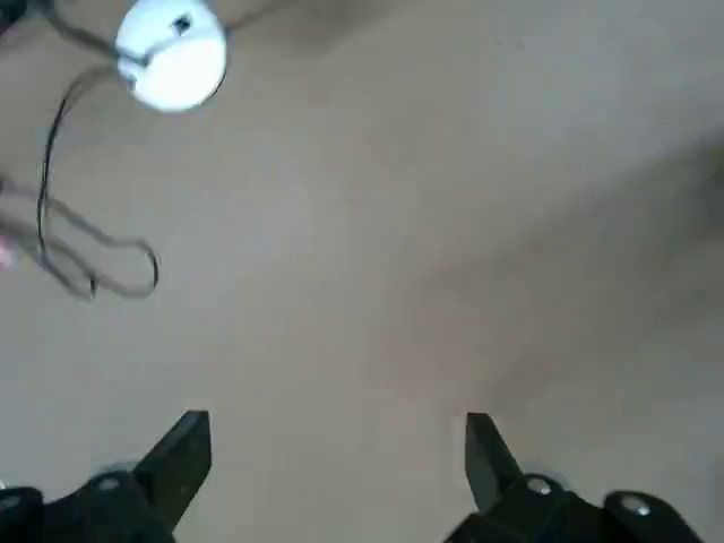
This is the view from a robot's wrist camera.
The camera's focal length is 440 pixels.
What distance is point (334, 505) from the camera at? The distance between the lens and point (334, 505) is 0.662m.
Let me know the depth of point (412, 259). Looking through the camera, point (412, 259) is about 0.591m away.
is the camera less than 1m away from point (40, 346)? yes
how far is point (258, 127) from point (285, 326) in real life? Measured point to point, point (285, 326) and point (258, 127) are 0.270m apart.
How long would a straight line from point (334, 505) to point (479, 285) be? Taking depth into account, point (334, 505) and point (479, 285) are 0.396m apart.
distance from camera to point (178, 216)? Looking through the camera, point (178, 216) is about 0.598m away.
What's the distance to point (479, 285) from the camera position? From where the picture was taken, point (479, 285) is about 0.592m away.
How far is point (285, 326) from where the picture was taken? By my estimate, point (285, 326) is 0.617m from the camera.
